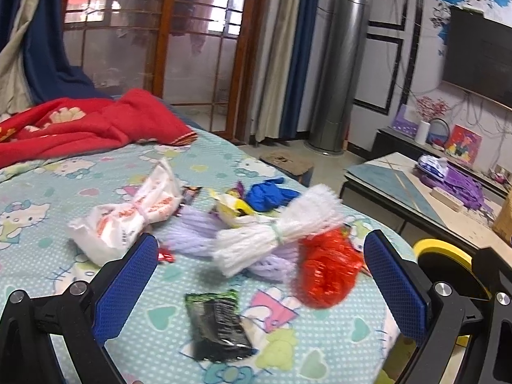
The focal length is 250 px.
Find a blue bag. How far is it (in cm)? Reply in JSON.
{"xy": [269, 194], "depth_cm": 38.6}
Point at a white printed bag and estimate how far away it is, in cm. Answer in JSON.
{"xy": [131, 217], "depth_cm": 24.5}
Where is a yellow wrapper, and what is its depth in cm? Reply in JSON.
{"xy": [232, 208], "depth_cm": 27.9}
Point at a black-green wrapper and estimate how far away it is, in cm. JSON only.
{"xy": [217, 321], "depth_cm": 18.2}
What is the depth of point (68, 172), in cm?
36.6
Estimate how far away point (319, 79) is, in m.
2.505
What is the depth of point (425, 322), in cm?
5.3
